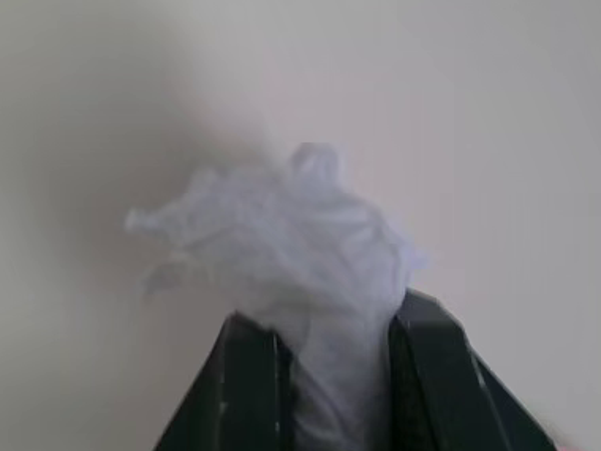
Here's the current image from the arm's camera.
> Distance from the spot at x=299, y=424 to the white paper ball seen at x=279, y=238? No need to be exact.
Approximately 23 mm
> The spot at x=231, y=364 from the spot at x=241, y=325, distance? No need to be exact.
Approximately 9 mm
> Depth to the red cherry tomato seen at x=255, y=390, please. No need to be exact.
There isn't a red cherry tomato in this view.
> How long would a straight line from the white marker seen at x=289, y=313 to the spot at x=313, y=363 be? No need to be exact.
I can't see the white marker here.
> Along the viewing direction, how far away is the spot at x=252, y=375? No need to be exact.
Approximately 65 mm
